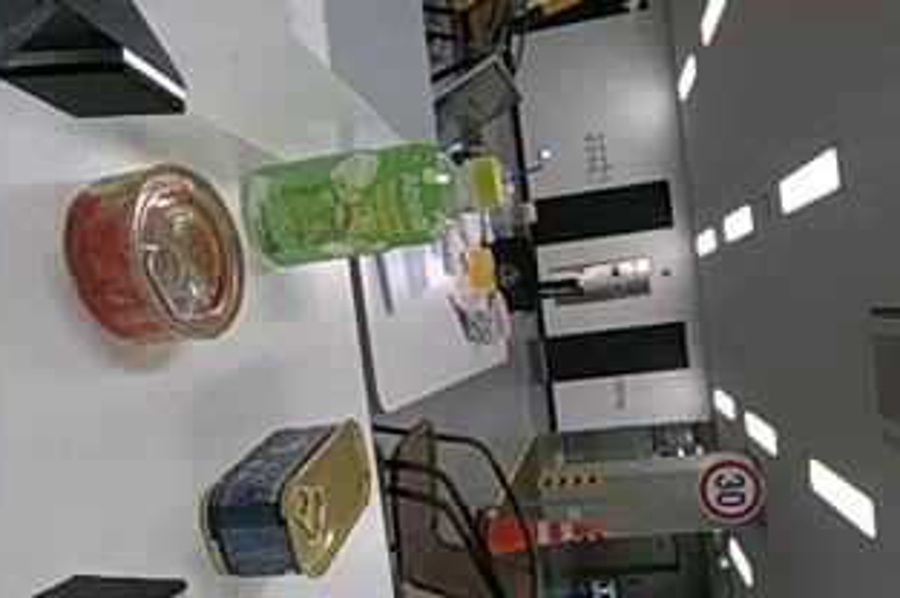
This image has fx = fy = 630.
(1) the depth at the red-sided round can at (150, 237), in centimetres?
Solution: about 24.8 cm
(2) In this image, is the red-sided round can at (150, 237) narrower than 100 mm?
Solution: yes
